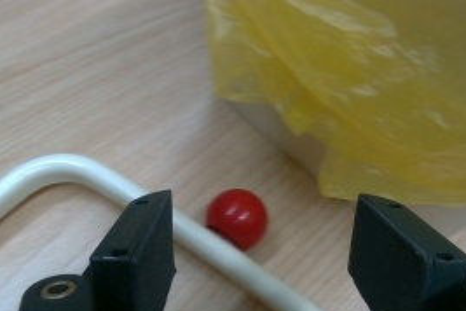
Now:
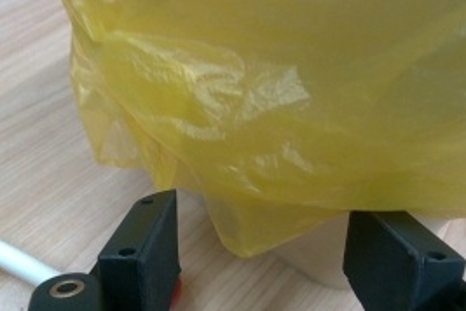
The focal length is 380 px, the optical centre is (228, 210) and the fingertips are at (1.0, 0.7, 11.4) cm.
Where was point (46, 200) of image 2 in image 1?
[133, 126]
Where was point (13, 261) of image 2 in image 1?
[104, 180]
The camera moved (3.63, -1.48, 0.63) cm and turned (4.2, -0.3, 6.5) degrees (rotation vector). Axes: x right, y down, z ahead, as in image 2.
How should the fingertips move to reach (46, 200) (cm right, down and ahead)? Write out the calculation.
Match in image 1: (133, 126)
Lens distortion: small
With the camera's turn undone = (133, 126) rotated by (-4.2, 0.3, -6.5) degrees = (129, 166)
Parallax in x = 129 - 46 = 83 px
Pixels from centre = 129 - 228 = -99 px
Depth = (focal length × move right - pixels from centre × move ahead) / parallax = (380 × 3.63 - (-99) × 0.63) / 83 = (1379.4 - (-62.37)) / 83 = 1441.77 / 83 = 17.4 cm
Right of the camera = (x - centre x) × depth / focal length = (46 - 228) × 17.4 / 380 = -8.3 cm
Down from the camera = (y - centre y) × depth / focal length = (200 - 210) × 17.4 / 380 = -0.5 cm
From the fingertips = (right, down, depth) - fingertips = (-8.3, -0.5, 17.4) - (1.0, 0.7, 11.4) = (-9.3, -1.2, 6.0) cm
Between the fingers? no
